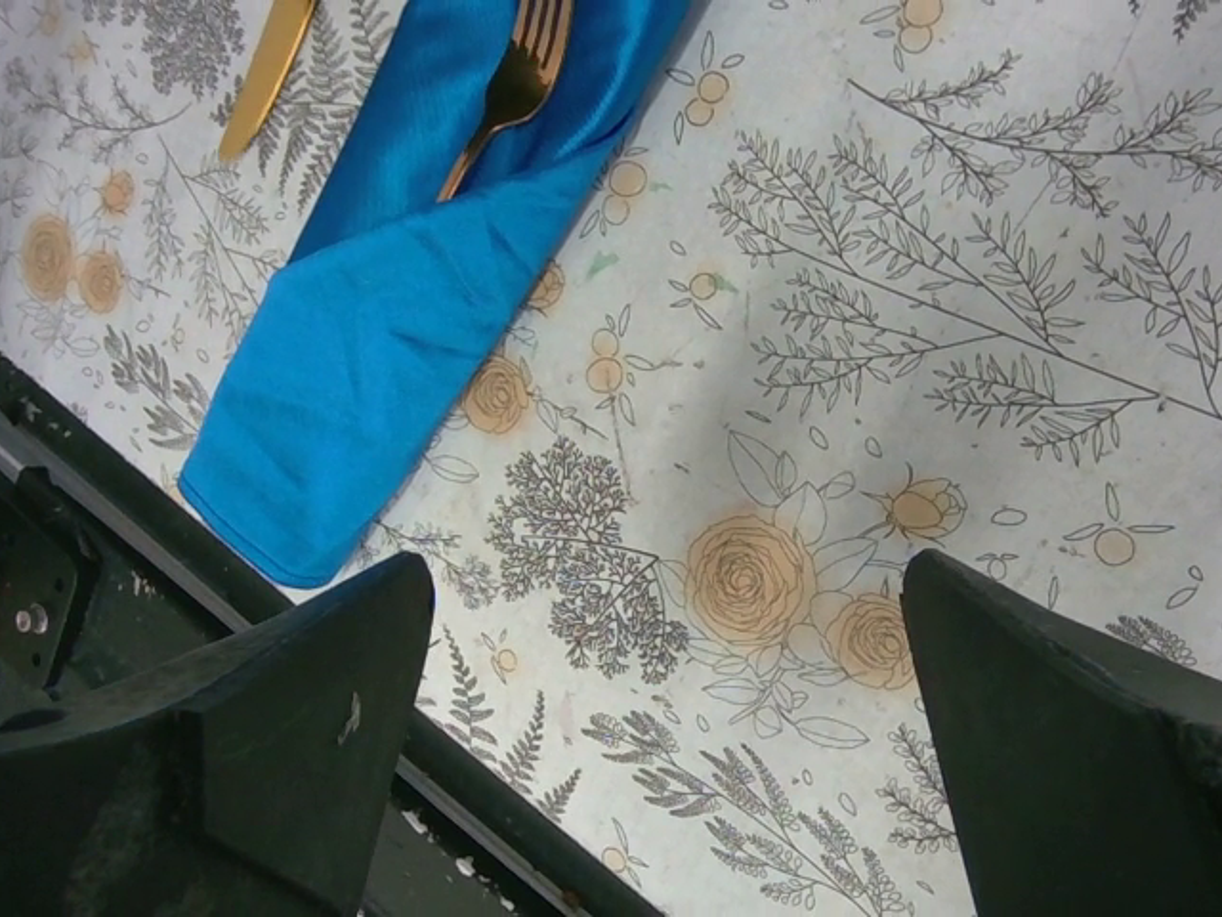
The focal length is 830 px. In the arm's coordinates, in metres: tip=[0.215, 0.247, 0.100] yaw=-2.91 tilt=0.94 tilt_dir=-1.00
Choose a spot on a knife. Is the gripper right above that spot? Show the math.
Knife: pixel (231, 151)
Spot straight below the gripper: (809, 527)
Offset right in the picture ≈ -0.230 m
Offset up in the picture ≈ 0.143 m
Picture right, in the arm's axes = (cos(yaw), sin(yaw)) = (cos(-2.91), sin(-2.91)) = (-0.973, -0.230)
Picture up, in the arm's axes = (-sin(yaw), cos(yaw)) = (0.230, -0.973)
Move = offset right × picture right + offset up × picture up = -0.230 × (-0.973, -0.230) + 0.143 × (0.230, -0.973) = (0.257, -0.086) m
Target = tip + move = (0.215, 0.247) + (0.257, -0.086) = (0.472, 0.161) m
Length of the move = √(0.257² + (-0.086)²) = 0.271 m
Lined up (within 0.02 m)? 0.271 ≥ 0.02, so no
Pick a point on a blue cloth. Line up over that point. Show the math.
Blue cloth: pixel (401, 287)
Spot straight below the gripper: (809, 527)
Offset right in the picture ≈ -0.126 m
Offset up in the picture ≈ 0.075 m
Picture right, in the arm's axes = (cos(yaw), sin(yaw)) = (cos(-2.91), sin(-2.91)) = (-0.973, -0.230)
Picture up, in the arm's axes = (-sin(yaw), cos(yaw)) = (0.230, -0.973)
Move = offset right × picture right + offset up × picture up = -0.126 × (-0.973, -0.230) + 0.075 × (0.230, -0.973) = (0.140, -0.044) m
Target = tip + move = (0.215, 0.247) + (0.140, -0.044) = (0.355, 0.203) m
Length of the move = √(0.140² + (-0.044)²) = 0.147 m
Lined up before moving (within 0.02 m)? 0.147 ≥ 0.02, so no
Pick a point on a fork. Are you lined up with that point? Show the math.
Fork: pixel (535, 52)
Spot straight below the gripper: (809, 527)
Offset right in the picture ≈ -0.080 m
Offset up in the picture ≈ 0.144 m
Picture right, in the arm's axes = (cos(yaw), sin(yaw)) = (cos(-2.91), sin(-2.91)) = (-0.973, -0.230)
Picture up, in the arm's axes = (-sin(yaw), cos(yaw)) = (0.230, -0.973)
Move = offset right × picture right + offset up × picture up = -0.080 × (-0.973, -0.230) + 0.144 × (0.230, -0.973) = (0.111, -0.122) m
Target = tip + move = (0.215, 0.247) + (0.111, -0.122) = (0.326, 0.125) m
Length of the move = √(0.111² + (-0.122)²) = 0.165 m
Lined up (within 0.02 m)? 0.165 ≥ 0.02, so no
